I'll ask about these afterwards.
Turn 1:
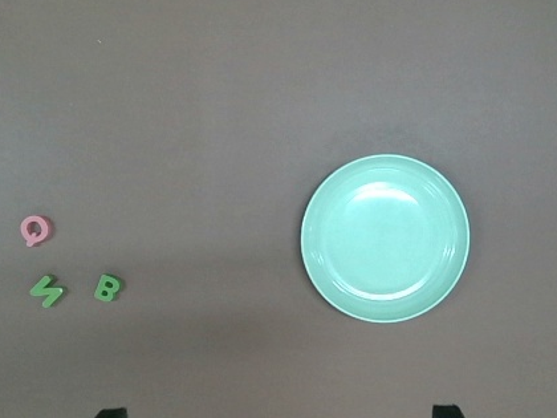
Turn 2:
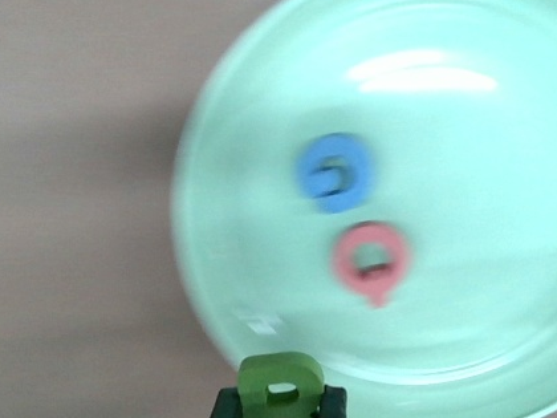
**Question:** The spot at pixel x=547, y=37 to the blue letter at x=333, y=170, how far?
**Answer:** about 9.3 centimeters

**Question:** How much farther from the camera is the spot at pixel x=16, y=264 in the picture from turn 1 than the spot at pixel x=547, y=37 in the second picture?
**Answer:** 45.5 centimeters

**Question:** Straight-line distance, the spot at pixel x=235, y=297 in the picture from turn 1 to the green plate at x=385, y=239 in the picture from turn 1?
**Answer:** about 19.5 centimeters

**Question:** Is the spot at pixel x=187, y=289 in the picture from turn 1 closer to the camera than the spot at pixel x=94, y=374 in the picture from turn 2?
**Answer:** no

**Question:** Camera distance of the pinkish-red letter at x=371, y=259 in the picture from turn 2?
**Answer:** about 21.7 centimeters

